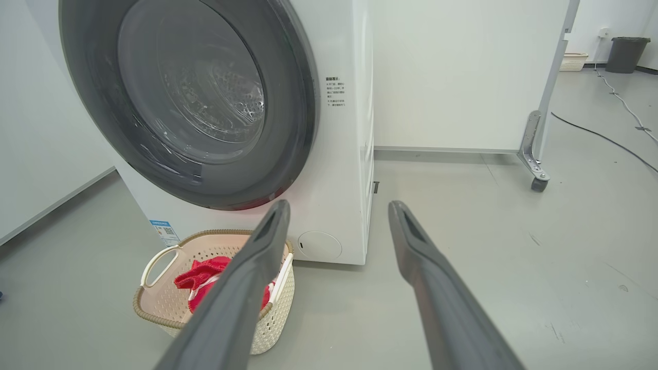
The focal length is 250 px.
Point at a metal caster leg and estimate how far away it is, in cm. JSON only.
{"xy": [540, 181], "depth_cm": 78.7}
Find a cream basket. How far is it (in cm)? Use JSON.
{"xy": [161, 299], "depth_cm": 48.7}
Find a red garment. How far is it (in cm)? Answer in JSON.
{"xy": [204, 273], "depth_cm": 45.8}
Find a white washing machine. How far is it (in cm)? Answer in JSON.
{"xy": [222, 82], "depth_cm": 44.7}
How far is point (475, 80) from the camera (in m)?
0.806
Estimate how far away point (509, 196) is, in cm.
80.7
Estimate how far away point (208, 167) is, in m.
0.496
